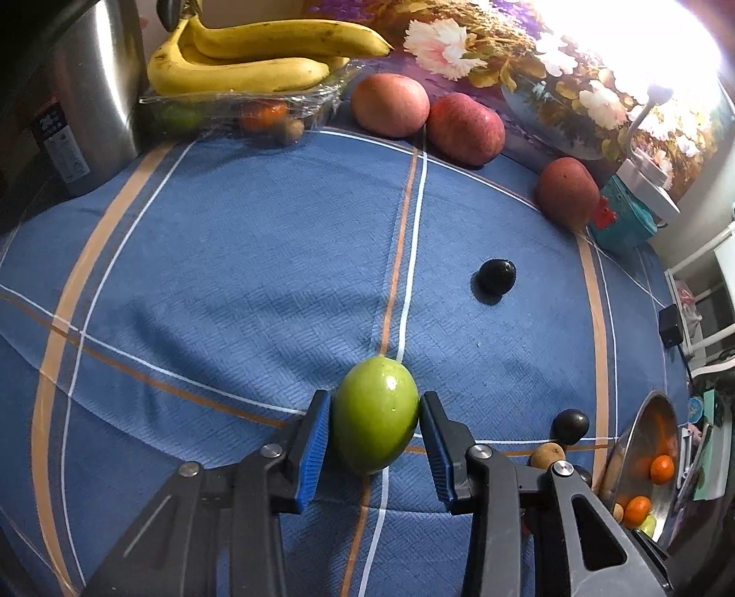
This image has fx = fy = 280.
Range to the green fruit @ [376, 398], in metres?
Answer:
0.108
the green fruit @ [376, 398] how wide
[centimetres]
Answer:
3.7
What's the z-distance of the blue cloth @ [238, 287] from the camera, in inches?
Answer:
5.6
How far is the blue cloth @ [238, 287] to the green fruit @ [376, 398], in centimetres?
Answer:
9.7
